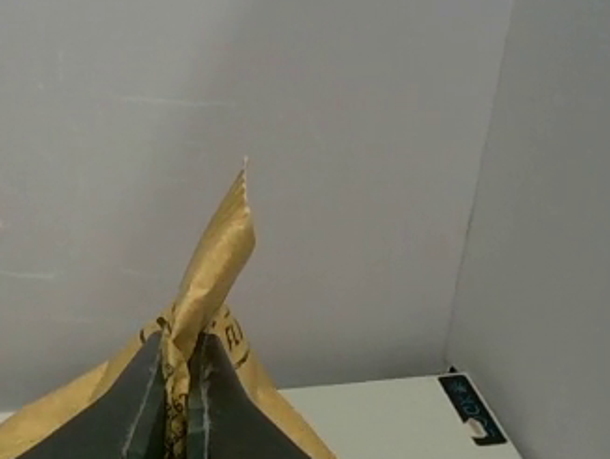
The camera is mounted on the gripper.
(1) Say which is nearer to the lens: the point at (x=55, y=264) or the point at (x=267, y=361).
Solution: the point at (x=55, y=264)
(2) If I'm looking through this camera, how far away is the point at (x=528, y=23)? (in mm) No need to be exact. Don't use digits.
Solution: seven hundred millimetres
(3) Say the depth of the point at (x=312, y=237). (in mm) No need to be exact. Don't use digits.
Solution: seven hundred eighty-seven millimetres
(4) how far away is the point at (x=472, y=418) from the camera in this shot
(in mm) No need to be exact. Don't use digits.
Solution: eight hundred two millimetres
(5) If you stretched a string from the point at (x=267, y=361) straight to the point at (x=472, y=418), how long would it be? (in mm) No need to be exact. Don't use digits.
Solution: two hundred thirty-five millimetres
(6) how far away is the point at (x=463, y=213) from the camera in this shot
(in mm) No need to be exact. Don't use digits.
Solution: eight hundred nineteen millimetres
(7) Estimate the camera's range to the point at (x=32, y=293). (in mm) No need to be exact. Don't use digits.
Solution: seven hundred forty millimetres
